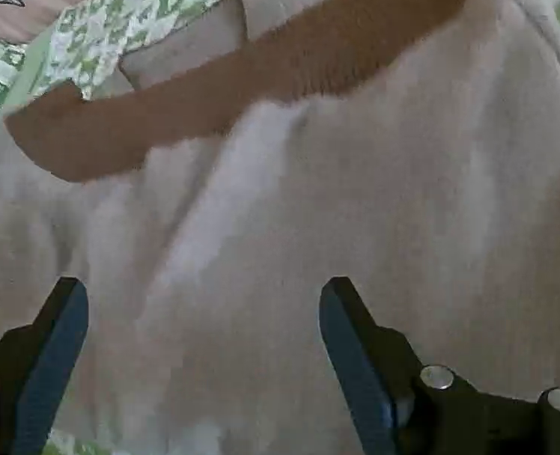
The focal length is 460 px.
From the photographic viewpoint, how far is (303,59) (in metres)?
0.260

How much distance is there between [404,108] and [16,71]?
724 millimetres

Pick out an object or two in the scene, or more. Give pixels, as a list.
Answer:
- small beige fleece garment (356, 212)
- brown waistband (245, 77)

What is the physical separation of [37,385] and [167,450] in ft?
0.470

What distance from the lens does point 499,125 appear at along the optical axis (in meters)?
0.156

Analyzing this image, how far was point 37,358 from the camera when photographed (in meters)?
0.080

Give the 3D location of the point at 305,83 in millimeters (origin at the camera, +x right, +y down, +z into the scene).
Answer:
(16, -79, 248)

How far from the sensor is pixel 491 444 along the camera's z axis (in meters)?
0.073

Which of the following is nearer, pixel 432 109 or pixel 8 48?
pixel 432 109

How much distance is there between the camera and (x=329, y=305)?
0.376 feet

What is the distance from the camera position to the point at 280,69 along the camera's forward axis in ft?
0.880

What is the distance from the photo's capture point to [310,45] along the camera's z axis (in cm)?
26.2

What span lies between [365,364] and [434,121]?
4.87 inches

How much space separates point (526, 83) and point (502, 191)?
0.043 m

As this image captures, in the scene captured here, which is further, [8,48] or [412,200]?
[8,48]

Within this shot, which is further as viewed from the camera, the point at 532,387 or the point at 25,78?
the point at 25,78

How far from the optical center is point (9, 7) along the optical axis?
597 millimetres

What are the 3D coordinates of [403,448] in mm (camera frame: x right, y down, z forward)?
(23, 39, 72)
